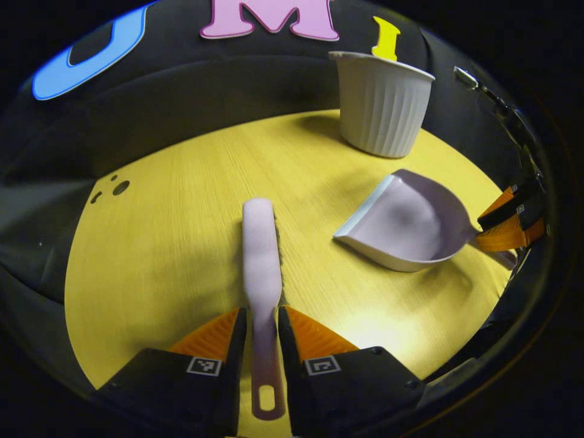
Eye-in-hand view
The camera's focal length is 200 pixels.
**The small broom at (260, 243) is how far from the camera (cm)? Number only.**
15.7

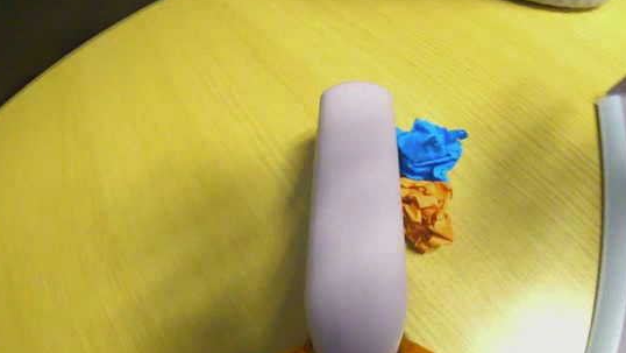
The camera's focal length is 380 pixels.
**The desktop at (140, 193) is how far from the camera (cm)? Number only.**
22.5

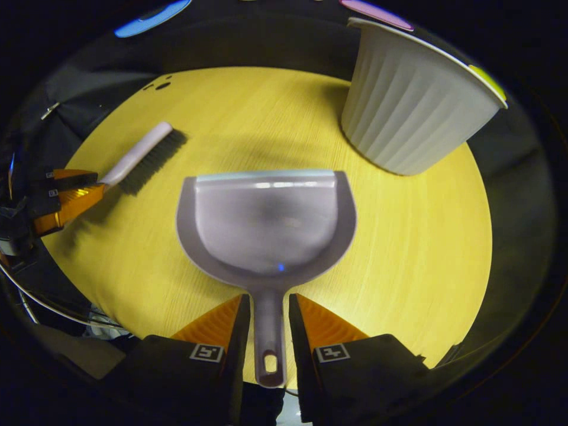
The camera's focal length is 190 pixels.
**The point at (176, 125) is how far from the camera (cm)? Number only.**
29.5

